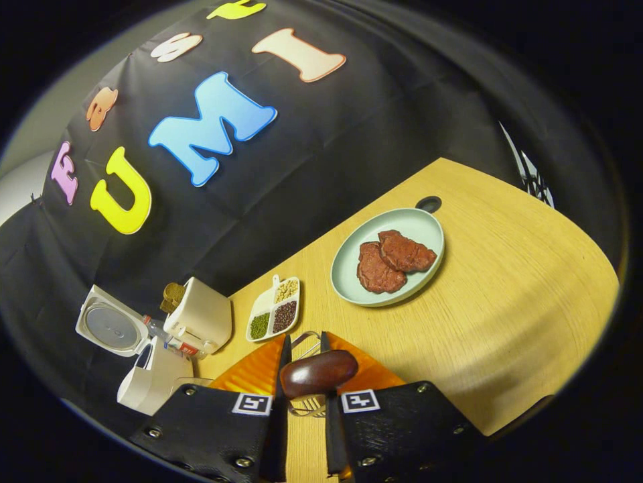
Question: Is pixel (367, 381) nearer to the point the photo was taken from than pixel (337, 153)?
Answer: yes

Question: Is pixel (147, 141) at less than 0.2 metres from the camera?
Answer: no

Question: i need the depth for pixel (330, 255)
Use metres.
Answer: 0.489 metres

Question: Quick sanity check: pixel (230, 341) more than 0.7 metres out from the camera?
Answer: no

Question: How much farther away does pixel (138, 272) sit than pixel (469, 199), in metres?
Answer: 0.357 metres

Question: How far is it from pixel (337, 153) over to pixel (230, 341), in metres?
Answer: 0.656 metres

